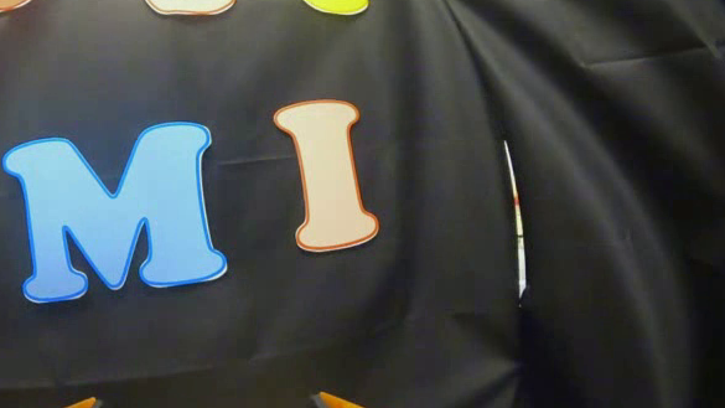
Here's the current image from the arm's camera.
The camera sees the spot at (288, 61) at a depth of 68.7cm.
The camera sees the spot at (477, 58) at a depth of 85.7cm.
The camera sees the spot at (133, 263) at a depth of 51.6cm.
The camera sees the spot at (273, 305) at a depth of 62.1cm.
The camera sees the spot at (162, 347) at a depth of 52.3cm.
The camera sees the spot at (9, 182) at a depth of 42.2cm.
